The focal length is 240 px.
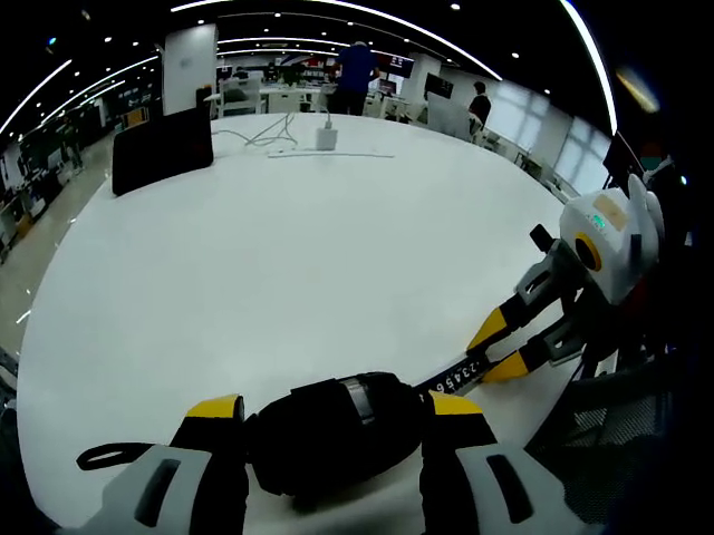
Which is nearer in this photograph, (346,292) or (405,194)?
(346,292)

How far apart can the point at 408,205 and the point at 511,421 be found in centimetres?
32.8

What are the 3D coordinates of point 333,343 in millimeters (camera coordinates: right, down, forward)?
(-10, 49, 182)

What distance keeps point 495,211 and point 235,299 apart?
52.8 centimetres

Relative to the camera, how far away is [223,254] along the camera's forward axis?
22.6 cm

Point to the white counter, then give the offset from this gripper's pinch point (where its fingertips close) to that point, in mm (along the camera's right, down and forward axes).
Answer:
(289,245), offset (-65, -97, 134)

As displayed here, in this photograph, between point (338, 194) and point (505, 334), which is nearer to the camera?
point (505, 334)

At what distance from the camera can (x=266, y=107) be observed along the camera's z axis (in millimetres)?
2222

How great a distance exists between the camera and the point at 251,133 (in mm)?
548

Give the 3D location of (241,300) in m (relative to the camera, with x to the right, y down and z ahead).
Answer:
(-0.092, 0.016, 0.194)

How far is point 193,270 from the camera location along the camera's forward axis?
20.5cm

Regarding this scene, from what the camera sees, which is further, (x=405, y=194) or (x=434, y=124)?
(x=434, y=124)

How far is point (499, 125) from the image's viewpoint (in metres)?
3.560

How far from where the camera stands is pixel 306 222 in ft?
0.925

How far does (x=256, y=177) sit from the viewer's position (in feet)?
1.148

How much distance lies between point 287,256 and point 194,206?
178 mm

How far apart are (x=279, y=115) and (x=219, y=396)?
1.010 meters

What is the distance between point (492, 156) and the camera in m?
1.058
